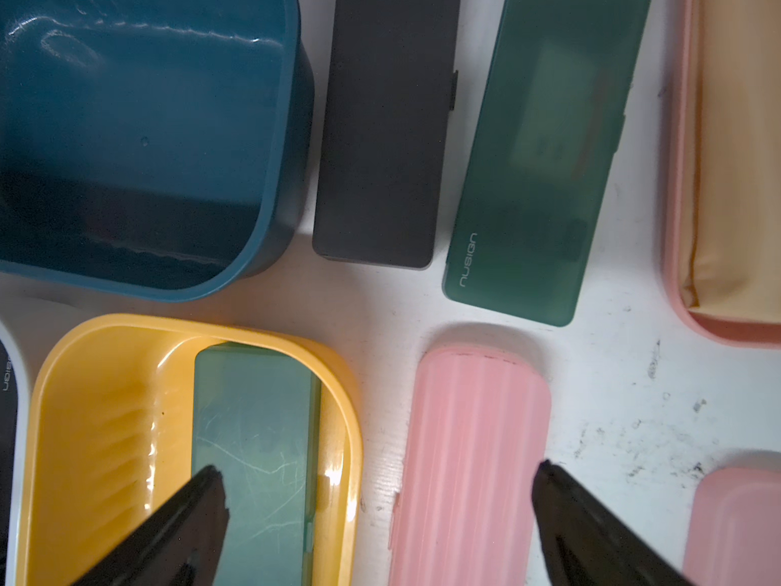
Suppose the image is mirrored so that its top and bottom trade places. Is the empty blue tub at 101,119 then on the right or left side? Left.
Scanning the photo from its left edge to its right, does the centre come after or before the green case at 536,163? Before.
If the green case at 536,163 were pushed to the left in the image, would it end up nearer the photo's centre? Yes.
